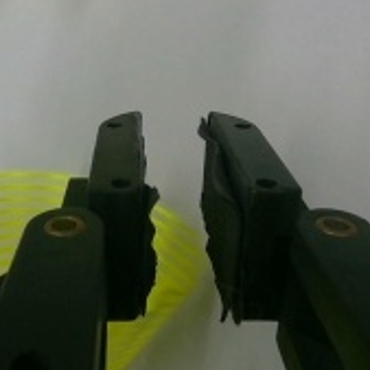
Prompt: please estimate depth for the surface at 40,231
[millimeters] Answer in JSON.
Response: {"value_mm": 73}

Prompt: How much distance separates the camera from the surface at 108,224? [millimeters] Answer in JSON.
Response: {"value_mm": 78}

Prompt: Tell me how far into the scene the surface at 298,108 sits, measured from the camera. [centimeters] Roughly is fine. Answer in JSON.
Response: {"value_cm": 14}

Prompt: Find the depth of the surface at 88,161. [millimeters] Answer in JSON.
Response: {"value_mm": 146}

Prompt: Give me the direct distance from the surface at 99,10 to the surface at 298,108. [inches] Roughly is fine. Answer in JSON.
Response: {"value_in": 3}

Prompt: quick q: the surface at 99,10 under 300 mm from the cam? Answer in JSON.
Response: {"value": true}

